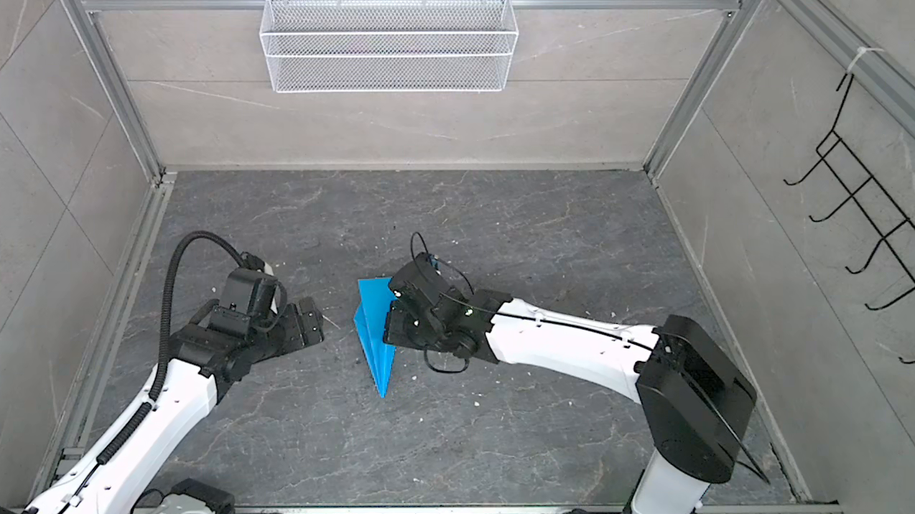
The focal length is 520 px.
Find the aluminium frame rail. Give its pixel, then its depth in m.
(64, 453), 0.853 m
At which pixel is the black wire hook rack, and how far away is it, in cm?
(835, 189), 77.3 cm
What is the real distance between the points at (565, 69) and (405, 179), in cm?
41.3
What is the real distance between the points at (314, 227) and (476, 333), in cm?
58.3
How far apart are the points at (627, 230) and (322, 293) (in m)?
0.66
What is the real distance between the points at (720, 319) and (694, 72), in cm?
50.6
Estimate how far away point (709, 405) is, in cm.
48.2
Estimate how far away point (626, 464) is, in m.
0.82
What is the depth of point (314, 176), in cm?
122.9
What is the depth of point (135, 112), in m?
1.14
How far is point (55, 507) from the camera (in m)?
0.42
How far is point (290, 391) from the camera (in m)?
0.90
